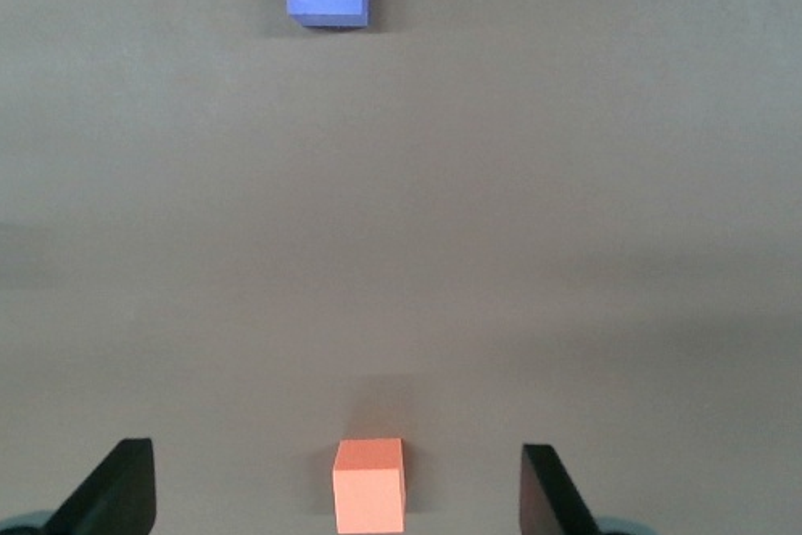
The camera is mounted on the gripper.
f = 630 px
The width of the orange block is 6.3 cm.
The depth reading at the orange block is 57.0 cm.
